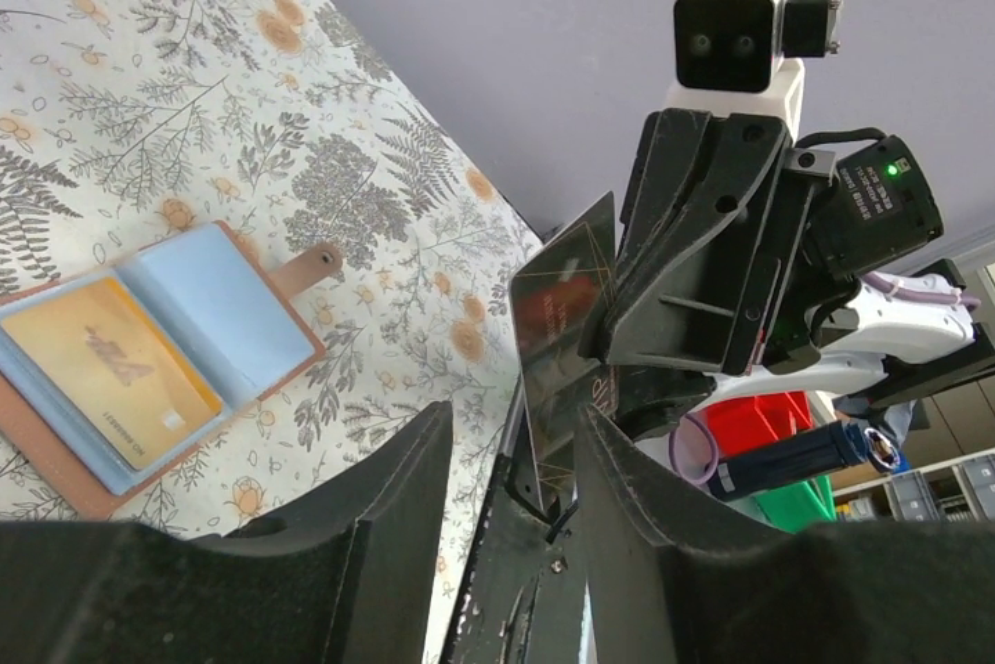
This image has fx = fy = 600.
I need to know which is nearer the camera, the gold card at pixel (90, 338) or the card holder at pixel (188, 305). The gold card, by the look of it.
